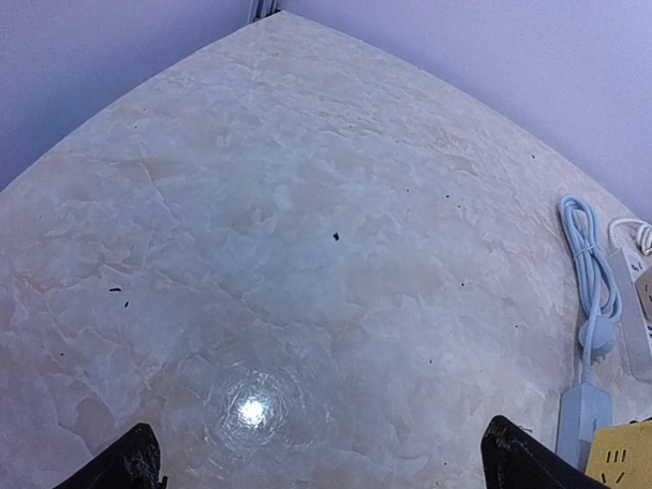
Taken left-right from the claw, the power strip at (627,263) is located 36.3 cm to the right.
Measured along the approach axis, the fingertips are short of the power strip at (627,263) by 23.5 cm.
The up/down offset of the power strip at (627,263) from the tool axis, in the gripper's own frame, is 6.6 cm down.
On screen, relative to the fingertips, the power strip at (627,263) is higher.
